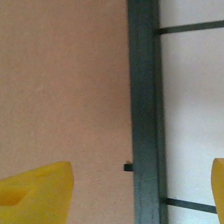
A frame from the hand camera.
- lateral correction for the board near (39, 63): left
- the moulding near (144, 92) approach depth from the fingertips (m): 0.049
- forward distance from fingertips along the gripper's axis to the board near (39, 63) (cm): 9.4
